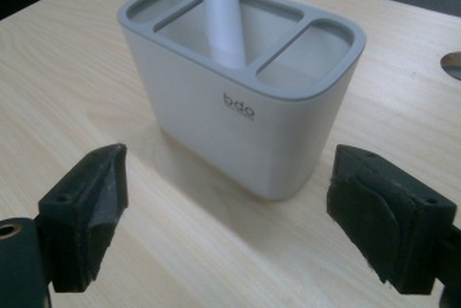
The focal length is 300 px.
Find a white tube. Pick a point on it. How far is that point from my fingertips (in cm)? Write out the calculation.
Where the fingertips would meet: pixel (223, 164), depth: about 11.2 cm
White tube: pixel (223, 29), depth: about 20.1 cm
Ahead = object depth - fingertip depth = 20.1 - 11.2 = 8.9 cm
Right of the fingertips: about 0.7 cm
Down from the fingertips: about -8.3 cm
Distance = sqrt(ahead^2 + right^2 + down^2) = sqrt(8.9^2 + 0.7^2 + (-8.3)^2) = 12.2 cm
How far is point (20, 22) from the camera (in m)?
0.434
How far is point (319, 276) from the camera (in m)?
0.198
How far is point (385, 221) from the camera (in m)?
0.073
